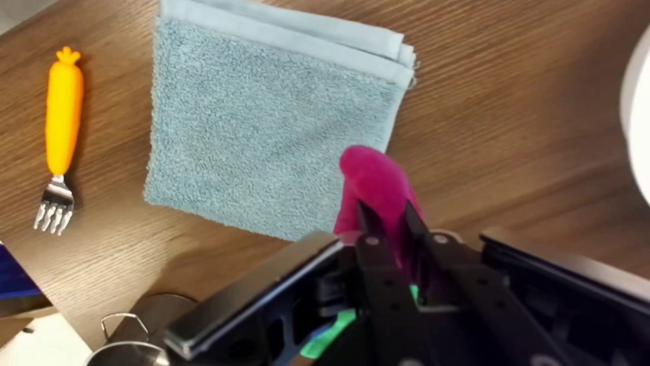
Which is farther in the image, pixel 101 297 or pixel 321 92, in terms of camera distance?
pixel 101 297

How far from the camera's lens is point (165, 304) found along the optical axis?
33.8cm

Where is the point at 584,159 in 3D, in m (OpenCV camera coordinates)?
(0.207, -0.020, 0.298)

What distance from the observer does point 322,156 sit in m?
0.28

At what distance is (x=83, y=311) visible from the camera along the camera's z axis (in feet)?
1.21

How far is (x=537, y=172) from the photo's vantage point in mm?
303

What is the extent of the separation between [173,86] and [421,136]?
0.19 metres

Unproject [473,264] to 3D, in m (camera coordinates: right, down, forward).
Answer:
(0.046, 0.025, 0.115)

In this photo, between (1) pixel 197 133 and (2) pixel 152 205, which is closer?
(1) pixel 197 133

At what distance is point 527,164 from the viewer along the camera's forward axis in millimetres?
301

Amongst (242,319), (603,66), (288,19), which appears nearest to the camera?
(242,319)

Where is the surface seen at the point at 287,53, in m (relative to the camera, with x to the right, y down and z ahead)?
(-0.026, -0.090, 0.256)

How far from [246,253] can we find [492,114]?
0.777 ft

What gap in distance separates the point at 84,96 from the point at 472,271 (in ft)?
1.01

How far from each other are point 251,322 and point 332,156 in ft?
0.67

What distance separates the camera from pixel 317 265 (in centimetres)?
11.1

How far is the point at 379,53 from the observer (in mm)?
254

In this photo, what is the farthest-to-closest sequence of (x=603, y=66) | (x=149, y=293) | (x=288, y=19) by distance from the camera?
(x=149, y=293) > (x=603, y=66) > (x=288, y=19)

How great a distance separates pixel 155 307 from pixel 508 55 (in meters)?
0.36

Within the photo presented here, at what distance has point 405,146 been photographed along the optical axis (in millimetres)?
298

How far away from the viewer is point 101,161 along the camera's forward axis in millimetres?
310

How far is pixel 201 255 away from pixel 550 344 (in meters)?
0.31

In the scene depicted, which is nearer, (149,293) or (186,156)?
(186,156)
